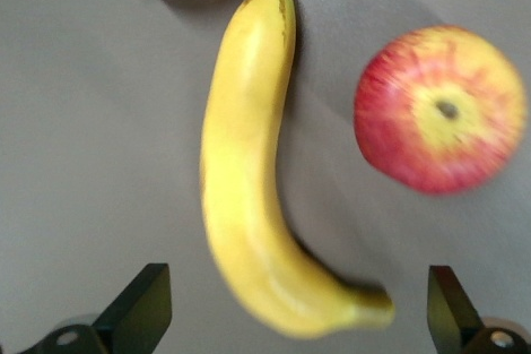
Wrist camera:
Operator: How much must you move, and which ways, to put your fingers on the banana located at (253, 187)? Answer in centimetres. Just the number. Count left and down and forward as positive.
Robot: [+2.6, -2.6, +5.6]
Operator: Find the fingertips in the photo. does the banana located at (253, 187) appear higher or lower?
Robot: higher
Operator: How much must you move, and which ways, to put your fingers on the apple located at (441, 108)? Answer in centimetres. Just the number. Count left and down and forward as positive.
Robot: [-5.6, -6.7, +1.7]
